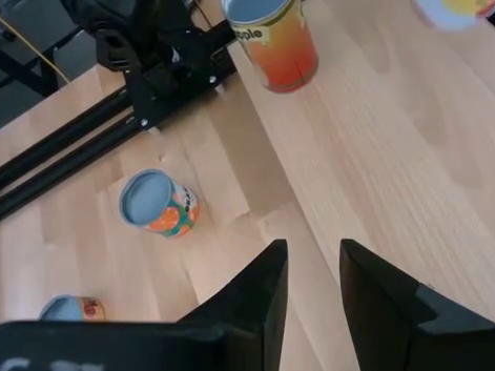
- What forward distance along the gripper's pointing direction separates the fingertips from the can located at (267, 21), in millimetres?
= 212
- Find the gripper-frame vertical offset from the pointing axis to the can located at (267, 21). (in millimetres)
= up: 92
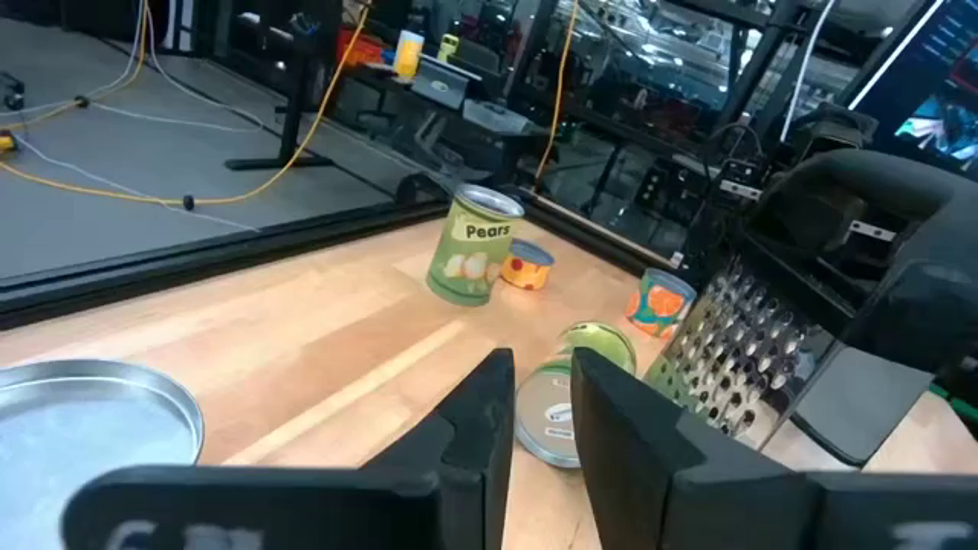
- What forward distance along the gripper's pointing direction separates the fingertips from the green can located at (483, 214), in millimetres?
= 329
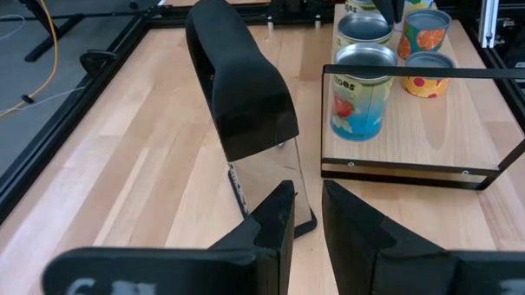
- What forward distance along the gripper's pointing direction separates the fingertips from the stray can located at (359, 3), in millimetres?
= 332
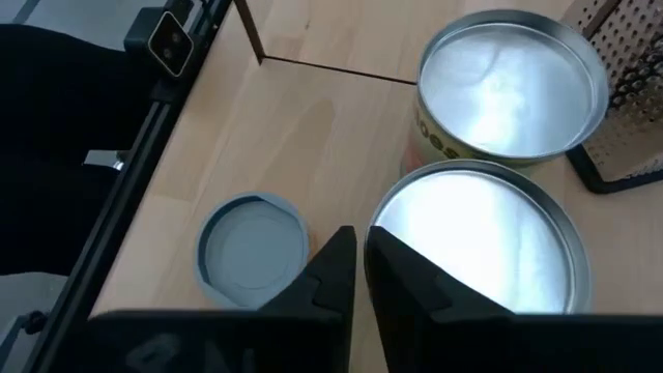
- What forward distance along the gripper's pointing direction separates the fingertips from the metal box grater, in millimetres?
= 125
